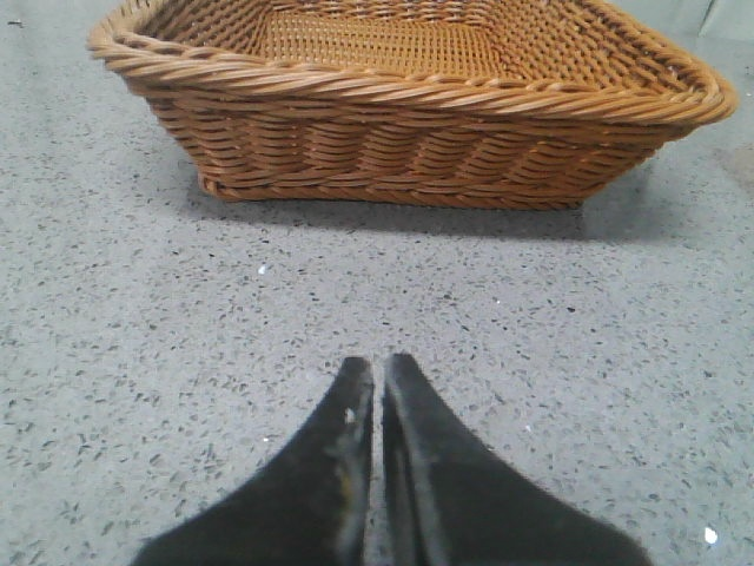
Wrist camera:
In this picture, how far from the camera is the brown wicker basket located at x=401, y=142 (cm)? Answer in JSON.

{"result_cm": 22.3}

Using the camera on the wrist, should the hand be nudged up or down to point right at the brown wicker basket located at x=401, y=142? Answer in JSON.

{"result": "up"}

teleop check: sideways distance from claw to the brown wicker basket located at x=401, y=142 (cm)? Answer in JSON. Positive means right.

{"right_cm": 1.1}

